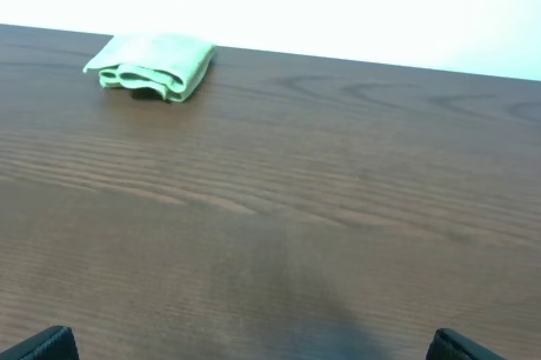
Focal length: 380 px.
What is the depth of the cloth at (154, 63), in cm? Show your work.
Real size ≈ 12.9 cm
Edge pixels: (100, 52), (205, 74)
Size in pixels = √((205 - 100)² + (74 - 52)²) = 107 px
Distance from the camera = focal length × real size / size in pixels = 380 × 12.9 / 107 = 45.8 cm
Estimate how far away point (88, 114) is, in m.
0.425
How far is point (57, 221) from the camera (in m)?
0.308
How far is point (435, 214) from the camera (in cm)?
33.4
